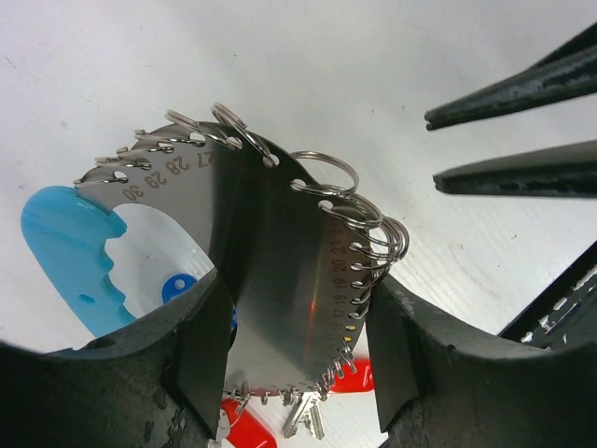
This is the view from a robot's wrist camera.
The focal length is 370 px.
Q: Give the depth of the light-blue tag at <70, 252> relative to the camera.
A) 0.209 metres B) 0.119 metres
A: B
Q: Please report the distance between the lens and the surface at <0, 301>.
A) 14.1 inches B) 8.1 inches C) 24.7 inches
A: B
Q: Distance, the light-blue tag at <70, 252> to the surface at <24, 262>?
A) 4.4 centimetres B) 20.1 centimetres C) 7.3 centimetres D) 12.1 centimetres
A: D
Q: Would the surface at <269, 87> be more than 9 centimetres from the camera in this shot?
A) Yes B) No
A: A
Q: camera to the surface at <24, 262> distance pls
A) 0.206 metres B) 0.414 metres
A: A
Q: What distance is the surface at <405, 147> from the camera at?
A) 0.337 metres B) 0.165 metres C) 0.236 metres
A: C
